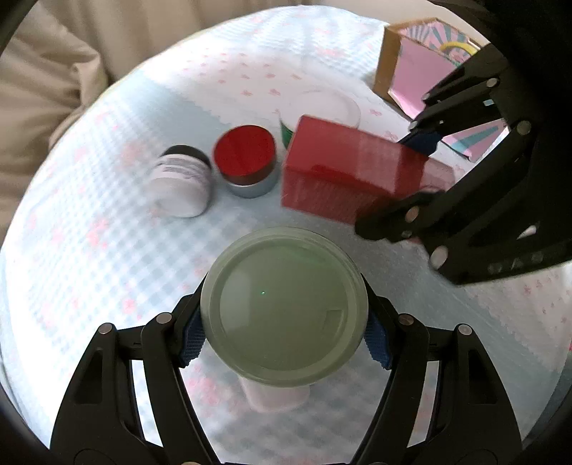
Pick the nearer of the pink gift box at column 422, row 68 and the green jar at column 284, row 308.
The green jar.
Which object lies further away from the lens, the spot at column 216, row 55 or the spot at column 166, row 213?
The spot at column 216, row 55.
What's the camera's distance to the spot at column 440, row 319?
About 133 mm.
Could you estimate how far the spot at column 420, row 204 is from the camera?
About 82 mm.
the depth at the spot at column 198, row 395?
About 121 mm.
